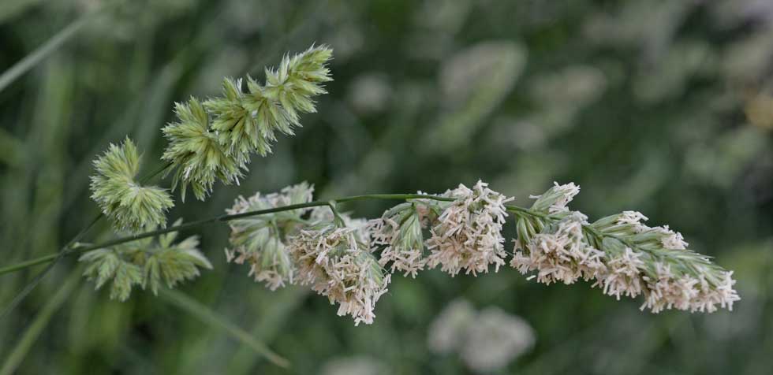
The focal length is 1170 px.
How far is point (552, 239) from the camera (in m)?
0.141
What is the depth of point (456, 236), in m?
0.144
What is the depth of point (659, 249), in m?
0.143
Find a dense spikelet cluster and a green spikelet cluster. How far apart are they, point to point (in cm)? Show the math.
Dense spikelet cluster: pixel (470, 248), depth: about 14.3 cm
Green spikelet cluster: pixel (242, 121), depth: about 14.1 cm
Gap across the image: about 3.2 cm
Depth gap = 14.3 - 14.1 = 0.2 cm
Distance = sqrt(gap across the image^2 + depth gap^2) = sqrt(3.2^2 + 0.2^2) = 3.2 cm
